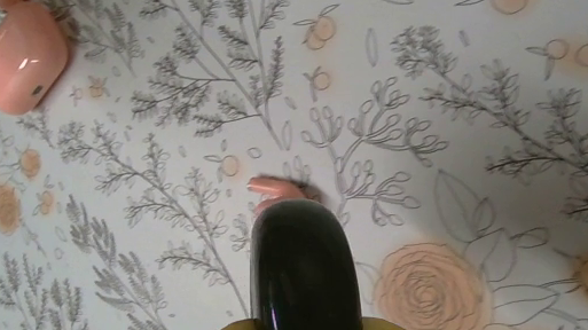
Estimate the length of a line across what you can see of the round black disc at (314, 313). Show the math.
Actual size: about 2.0 cm
Edges: (255, 320), (360, 309)
Size in the image = sqrt((360 - 255)^2 + (320 - 309)^2) = 106 px
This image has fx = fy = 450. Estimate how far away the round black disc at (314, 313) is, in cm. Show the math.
Depth = focal length * actual size / size in the image = 450 * 2.0 / 106 = 8.5 cm
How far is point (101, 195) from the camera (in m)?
0.234
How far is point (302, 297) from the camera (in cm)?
8.1
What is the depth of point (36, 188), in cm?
26.0
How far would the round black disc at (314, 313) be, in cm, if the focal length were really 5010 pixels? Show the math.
Depth = focal length * actual size / size in the image = 5010 * 2.0 / 106 = 94.5 cm
